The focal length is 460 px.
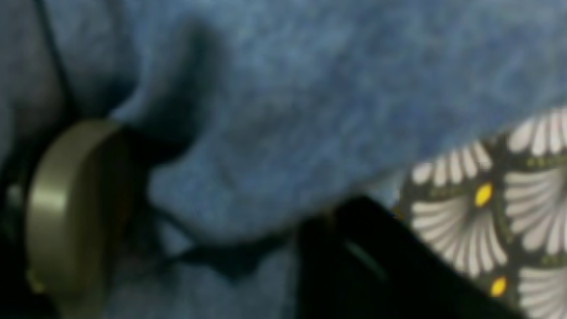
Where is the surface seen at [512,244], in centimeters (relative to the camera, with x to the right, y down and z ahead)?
(6.2, 2.4, 14.2)

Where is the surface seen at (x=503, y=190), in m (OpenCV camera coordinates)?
(0.058, 0.009, 0.140)

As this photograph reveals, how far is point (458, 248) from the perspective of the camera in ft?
0.451

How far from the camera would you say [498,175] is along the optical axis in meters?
0.139

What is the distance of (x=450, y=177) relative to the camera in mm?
135

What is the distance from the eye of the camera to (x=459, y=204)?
13.6 cm

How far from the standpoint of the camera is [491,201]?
0.139 meters

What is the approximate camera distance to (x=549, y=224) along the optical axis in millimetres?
144

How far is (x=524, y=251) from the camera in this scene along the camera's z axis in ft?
0.470

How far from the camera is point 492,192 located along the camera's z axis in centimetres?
13.9

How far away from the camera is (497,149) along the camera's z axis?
0.138m
